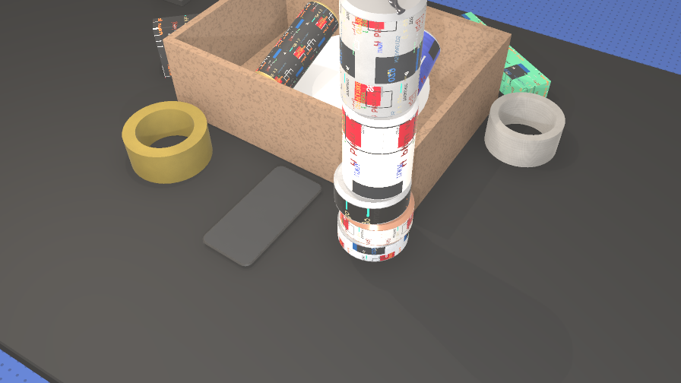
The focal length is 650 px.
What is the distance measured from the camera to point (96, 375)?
66.3 cm

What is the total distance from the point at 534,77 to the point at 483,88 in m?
0.127

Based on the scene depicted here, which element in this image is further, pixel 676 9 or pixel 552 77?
pixel 676 9

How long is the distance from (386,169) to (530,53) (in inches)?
19.81

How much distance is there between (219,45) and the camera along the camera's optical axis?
37.11 inches

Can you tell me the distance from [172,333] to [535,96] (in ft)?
1.829

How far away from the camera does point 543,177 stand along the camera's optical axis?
2.776ft

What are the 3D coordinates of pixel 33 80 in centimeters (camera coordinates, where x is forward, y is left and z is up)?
(99.2, 47.0, 16.9)

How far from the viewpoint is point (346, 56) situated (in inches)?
22.32

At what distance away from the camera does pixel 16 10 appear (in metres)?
1.127

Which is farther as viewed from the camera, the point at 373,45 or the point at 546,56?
the point at 546,56

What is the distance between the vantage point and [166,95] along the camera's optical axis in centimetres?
96.6

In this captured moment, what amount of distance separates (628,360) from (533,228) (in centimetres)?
18.7

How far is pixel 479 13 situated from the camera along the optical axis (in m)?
2.245

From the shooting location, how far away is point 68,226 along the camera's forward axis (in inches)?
31.40

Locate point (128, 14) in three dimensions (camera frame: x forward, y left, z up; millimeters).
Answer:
(1114, 363, 303)
